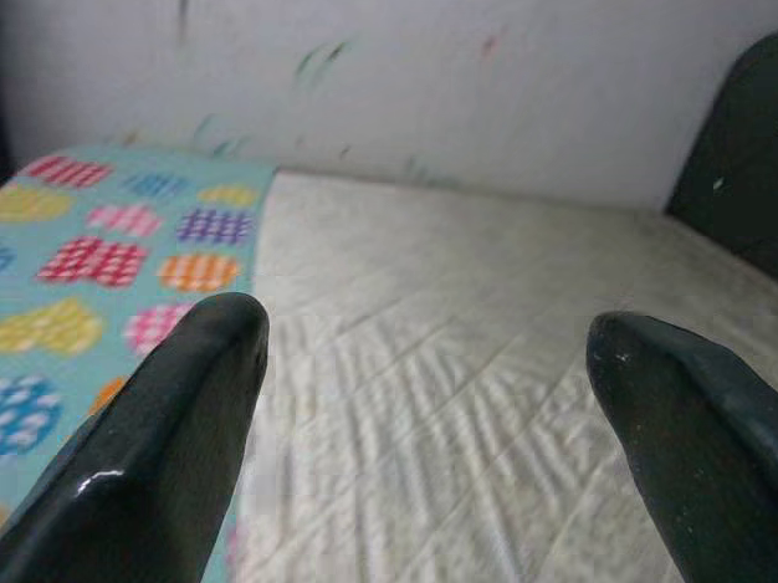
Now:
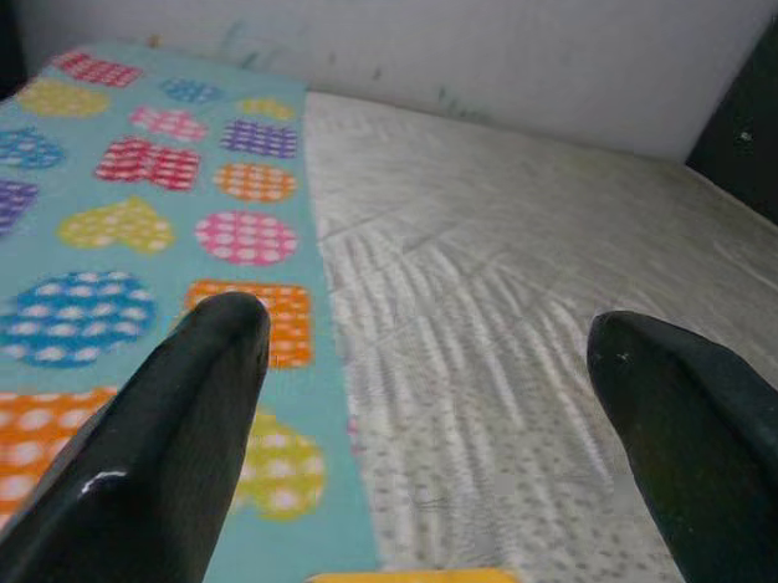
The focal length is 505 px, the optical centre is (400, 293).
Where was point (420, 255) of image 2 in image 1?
[355, 335]
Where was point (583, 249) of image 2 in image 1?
[536, 315]
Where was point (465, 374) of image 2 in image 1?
[375, 466]
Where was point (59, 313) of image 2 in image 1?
out of view
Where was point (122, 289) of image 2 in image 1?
[30, 394]
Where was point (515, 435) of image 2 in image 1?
[416, 533]
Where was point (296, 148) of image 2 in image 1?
[249, 233]
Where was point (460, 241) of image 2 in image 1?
[401, 318]
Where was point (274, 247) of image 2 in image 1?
hidden
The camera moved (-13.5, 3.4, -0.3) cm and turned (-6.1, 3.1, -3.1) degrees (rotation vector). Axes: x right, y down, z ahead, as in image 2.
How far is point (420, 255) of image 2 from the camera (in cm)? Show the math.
Match in image 1: (355, 335)
Lens distortion: small
Corrected for the turn = (355, 335) rotated by (6.1, -3.1, 3.1) degrees = (327, 278)
Shift in x = 327 - 420 = -93 px
Pixels from centre = 327 - 400 = -73 px
Depth = (focal length * move right - pixels from centre * move ahead) / shift = (505 * (-13.5) - (-73) * (-0.3)) / (-93) = (-6817.5 - 21.9) / (-93) = -6839.4 / (-93) = 73.5 cm
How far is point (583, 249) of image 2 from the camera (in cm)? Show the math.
Match in image 1: (536, 315)
Lens distortion: small
Corrected for the turn = (536, 315) rotated by (6.1, -3.1, 3.1) degrees = (507, 268)
Shift in x = 507 - 583 = -76 px
Pixels from centre = 507 - 400 = 107 px
Depth = (focal length * move right - pixels from centre * move ahead) / shift = (505 * (-13.5) - 107 * (-0.3)) / (-76) = (-6817.5 - (-32.1)) / (-76) = -6785.4 / (-76) = 89.3 cm
